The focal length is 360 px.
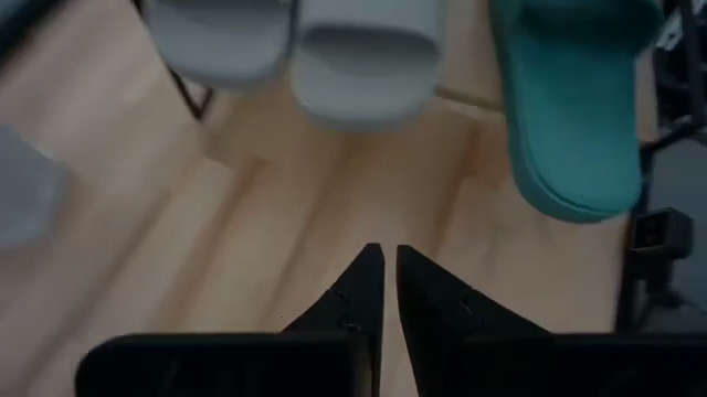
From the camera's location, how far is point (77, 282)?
33.4cm

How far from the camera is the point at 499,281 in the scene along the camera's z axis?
0.376m

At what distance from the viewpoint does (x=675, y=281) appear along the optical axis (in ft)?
1.173

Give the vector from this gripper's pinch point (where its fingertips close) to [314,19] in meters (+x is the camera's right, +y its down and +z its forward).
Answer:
(-0.036, -0.131, 0.108)

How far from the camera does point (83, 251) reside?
344mm

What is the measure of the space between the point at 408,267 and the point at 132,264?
1.142 ft

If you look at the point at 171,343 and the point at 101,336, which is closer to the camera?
the point at 171,343

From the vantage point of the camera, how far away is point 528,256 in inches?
15.31

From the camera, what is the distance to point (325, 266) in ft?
1.192

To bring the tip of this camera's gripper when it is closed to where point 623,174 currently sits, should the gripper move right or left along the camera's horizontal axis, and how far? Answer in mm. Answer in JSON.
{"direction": "right", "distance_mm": 161}

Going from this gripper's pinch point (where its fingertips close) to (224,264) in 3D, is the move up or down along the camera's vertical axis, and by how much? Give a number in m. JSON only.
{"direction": "down", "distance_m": 0.043}

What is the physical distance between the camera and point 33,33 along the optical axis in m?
0.417

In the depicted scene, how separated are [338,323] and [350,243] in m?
0.314

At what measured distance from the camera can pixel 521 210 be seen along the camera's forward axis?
407 millimetres

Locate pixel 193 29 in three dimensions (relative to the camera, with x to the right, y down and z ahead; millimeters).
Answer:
(-101, -108, 221)

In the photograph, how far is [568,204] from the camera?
21.3 cm

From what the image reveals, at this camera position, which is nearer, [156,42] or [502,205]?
[156,42]

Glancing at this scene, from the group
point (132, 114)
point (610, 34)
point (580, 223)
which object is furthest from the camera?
point (132, 114)

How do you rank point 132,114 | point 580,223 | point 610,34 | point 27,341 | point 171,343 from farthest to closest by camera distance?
point 132,114 → point 27,341 → point 610,34 → point 580,223 → point 171,343

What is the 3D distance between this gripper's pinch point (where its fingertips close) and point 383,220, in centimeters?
27.7

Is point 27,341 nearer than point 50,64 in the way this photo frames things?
Yes

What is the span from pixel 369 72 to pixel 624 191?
175mm

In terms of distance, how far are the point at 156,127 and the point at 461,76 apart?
327mm

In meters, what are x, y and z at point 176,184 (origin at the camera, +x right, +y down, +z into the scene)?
(-0.190, -0.018, 0.376)

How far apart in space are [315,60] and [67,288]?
319 mm

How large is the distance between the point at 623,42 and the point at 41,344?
1.755ft

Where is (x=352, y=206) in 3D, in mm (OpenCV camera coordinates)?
(-3, 5, 388)
